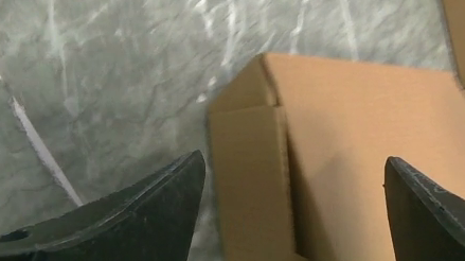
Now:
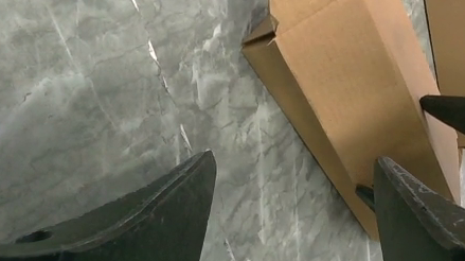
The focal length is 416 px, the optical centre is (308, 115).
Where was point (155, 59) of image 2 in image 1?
out of view
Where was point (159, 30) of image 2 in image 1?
hidden
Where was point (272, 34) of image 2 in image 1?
moved
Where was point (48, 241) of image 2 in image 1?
on the gripper
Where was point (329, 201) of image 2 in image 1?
out of view
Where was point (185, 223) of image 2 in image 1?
on the gripper
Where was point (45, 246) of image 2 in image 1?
on the gripper
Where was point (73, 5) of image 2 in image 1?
out of view
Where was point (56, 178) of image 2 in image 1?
out of view
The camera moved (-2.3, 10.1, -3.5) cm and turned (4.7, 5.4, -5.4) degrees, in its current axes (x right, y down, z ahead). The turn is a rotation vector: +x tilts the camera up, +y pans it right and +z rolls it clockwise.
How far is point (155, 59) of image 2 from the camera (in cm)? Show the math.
Same point in image 1: out of view, so can't triangulate
Depth ≈ 18.9 cm
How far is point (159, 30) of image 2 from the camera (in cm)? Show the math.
Same point in image 1: hidden, so can't triangulate
Depth ≈ 19.2 cm
